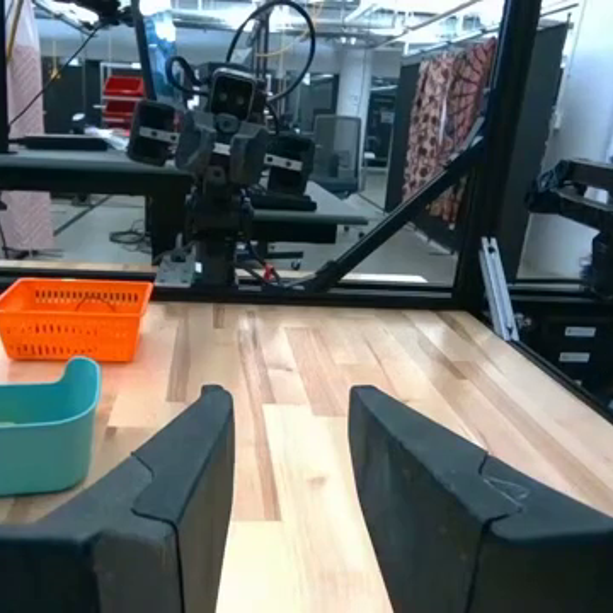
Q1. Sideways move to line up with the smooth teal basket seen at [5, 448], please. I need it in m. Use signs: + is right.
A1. -0.154

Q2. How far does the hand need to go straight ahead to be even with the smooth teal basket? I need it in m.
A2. 0.187

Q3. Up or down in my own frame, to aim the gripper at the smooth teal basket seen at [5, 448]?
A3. down

